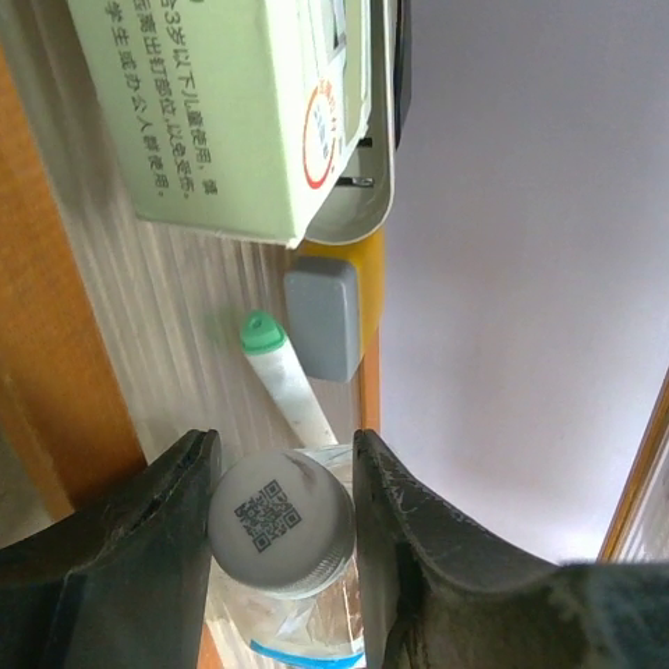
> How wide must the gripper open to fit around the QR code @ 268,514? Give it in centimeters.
Roughly 1.1 cm.
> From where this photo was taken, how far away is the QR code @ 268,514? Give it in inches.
About 5.0 in from the camera.
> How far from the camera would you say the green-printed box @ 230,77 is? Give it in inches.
3.3 in, roughly.
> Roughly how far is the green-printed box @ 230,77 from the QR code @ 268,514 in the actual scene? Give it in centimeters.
Roughly 8.5 cm in a straight line.
